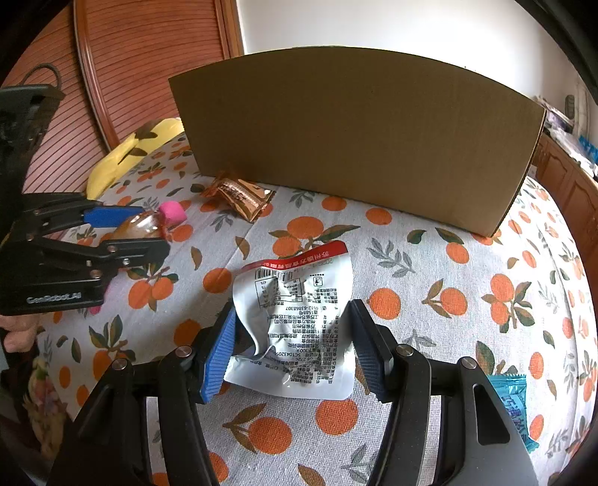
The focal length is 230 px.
the white printed foil packet width across:
2.1 in
